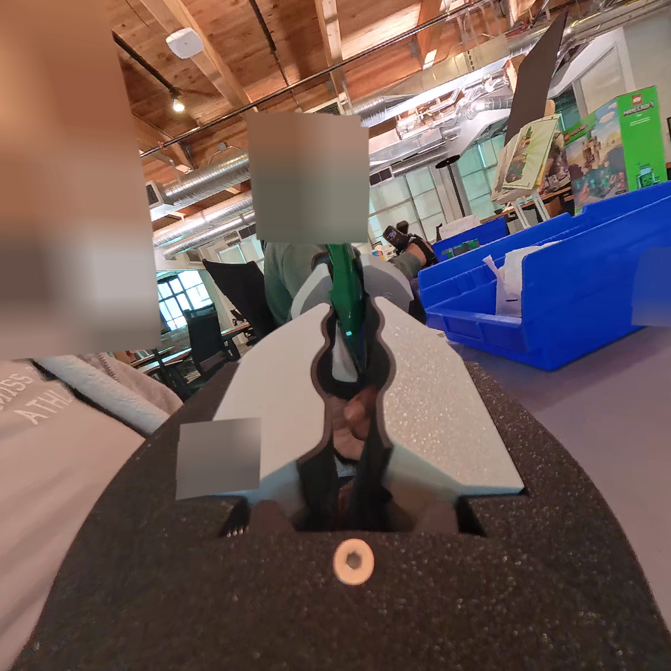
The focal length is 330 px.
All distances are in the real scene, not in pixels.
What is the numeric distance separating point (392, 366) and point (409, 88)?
17.397 feet

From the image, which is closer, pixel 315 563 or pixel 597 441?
pixel 315 563

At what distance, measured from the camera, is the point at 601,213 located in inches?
17.39

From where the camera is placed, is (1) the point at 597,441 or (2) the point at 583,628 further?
(1) the point at 597,441

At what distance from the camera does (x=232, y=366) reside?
9.4 cm

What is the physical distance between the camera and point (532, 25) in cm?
413.9

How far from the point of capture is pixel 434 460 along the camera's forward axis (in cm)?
6.7

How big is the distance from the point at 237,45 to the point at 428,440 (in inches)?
190.08

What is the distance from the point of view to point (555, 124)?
84.4 cm

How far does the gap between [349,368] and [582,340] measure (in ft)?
0.710

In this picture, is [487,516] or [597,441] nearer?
[487,516]

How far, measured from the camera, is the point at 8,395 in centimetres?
20.8

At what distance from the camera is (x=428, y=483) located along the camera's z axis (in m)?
0.065

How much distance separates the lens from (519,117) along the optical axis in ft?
3.451

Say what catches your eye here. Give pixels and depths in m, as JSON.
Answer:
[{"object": "grey table", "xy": [646, 429], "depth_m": 0.174}]

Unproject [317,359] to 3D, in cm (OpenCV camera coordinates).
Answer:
(-0.4, 0.7, 9.6)

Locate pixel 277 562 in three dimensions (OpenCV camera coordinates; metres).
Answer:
(-0.008, 0.034, 0.050)

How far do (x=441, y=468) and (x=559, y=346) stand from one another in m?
0.258
